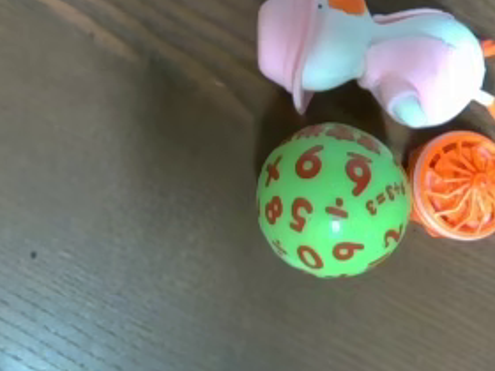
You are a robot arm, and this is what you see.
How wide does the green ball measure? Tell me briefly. Around 6.1 cm across.
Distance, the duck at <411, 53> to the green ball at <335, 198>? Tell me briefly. I get 7.8 cm.
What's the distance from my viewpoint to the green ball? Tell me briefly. That's 22.0 cm.
